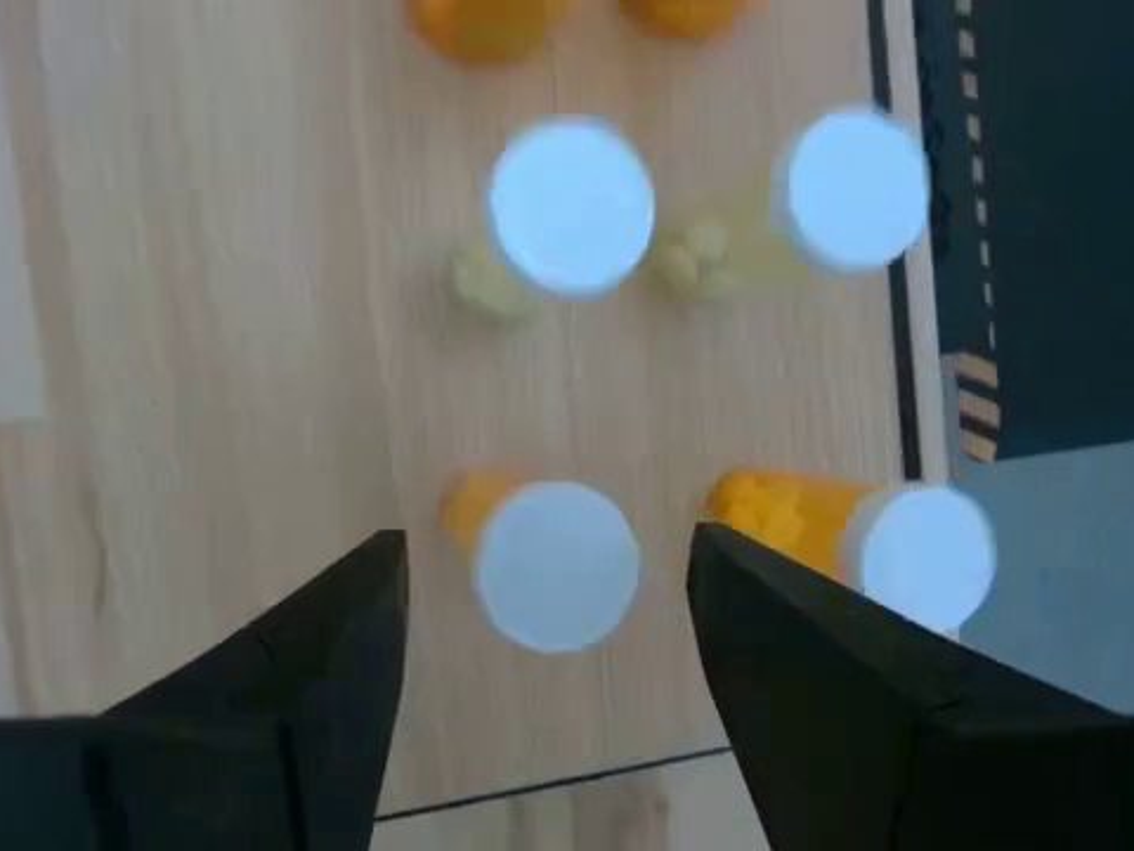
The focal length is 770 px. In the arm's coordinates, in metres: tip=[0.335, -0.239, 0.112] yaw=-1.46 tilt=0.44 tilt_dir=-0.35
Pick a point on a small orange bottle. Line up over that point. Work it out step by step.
Small orange bottle: pixel (556, 563)
Where the gripper would land: (540, 555)
Offset right in the image: about 0.003 m
Offset up in the image: about -0.002 m
Image right, in the arm's axes = (cos(yaw), sin(yaw)) = (cos(-1.46), sin(-1.46)) = (0.111, -0.994)
Image up, in the arm's axes = (-sin(yaw), cos(yaw)) = (0.994, 0.111)
Move = offset right * image right + offset up * image up = 0.003 * (0.111, -0.994) + (-0.002) * (0.994, 0.111) = (-0.002, -0.003) m
Target = tip + move = (0.335, -0.239) + (-0.002, -0.003) = (0.333, -0.242) m
Distance to move = sqrt((-0.002)^2 + (-0.003)^2) = 0.004 m
Lined up before the move (within 0.02 m)? 0.004 < 0.02, so yes
